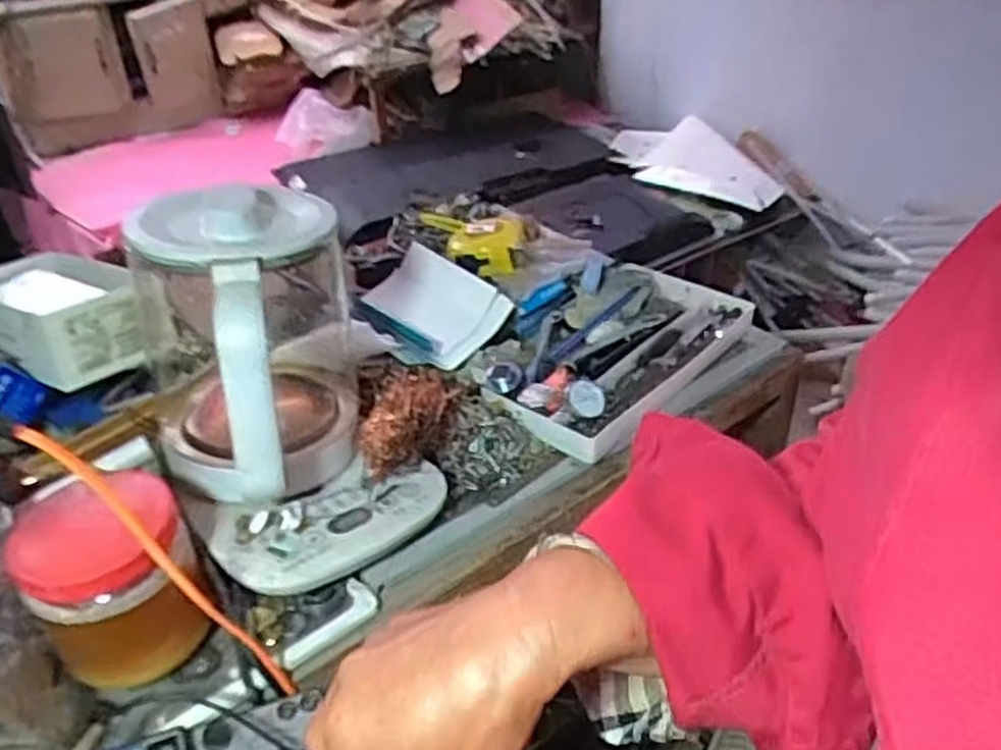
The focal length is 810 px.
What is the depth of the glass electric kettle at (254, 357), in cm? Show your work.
Opposite edges: (223, 184), (270, 503)
Actual size ≈ 22.6 cm
Apparent size = √((270 - 223)² + (503 - 184)²) = 322 px
Distance = focal length · actual size / apparent size = 810 · 22.6 / 322 = 56.9 cm
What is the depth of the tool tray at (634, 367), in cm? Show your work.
Opposite edges: (534, 436), (700, 285)
Actual size ≈ 20.7 cm
Apparent size = √((700 - 534)² + (436 - 285)²) = 224 px
Distance = focal length · actual size / apparent size = 810 · 20.7 / 224 = 74.9 cm
